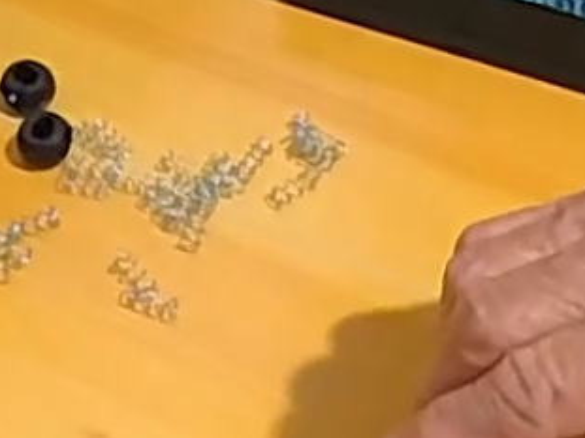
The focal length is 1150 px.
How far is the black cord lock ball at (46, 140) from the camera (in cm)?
37.2
